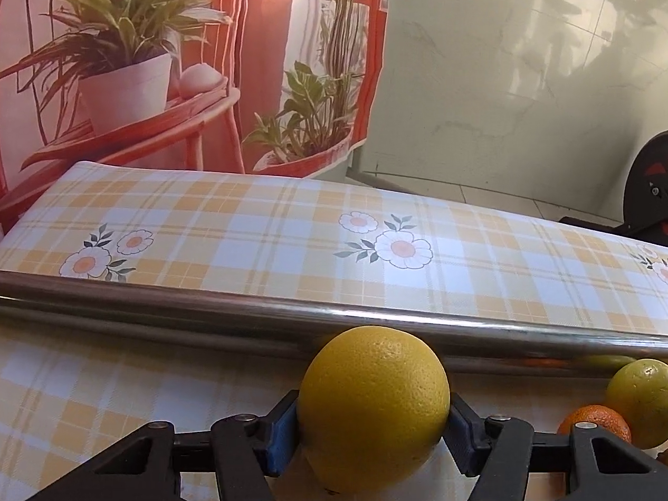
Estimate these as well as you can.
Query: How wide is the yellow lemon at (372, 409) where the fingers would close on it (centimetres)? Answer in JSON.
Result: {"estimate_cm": 4.9}
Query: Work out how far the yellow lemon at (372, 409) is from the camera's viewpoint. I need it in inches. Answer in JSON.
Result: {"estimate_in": 4.4}
